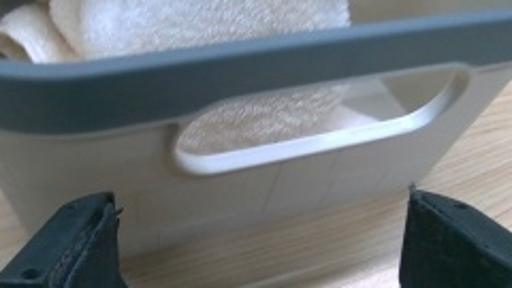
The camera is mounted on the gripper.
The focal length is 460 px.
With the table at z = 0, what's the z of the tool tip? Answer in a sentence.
The drop is 0.054 m.
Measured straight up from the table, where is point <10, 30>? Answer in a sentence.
Its height is 0.035 m.
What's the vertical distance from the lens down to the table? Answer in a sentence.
It's 0.148 m up.
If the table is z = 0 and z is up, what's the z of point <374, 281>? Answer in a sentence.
Its height is 0.000 m.
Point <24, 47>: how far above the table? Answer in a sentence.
It's 0.033 m up.
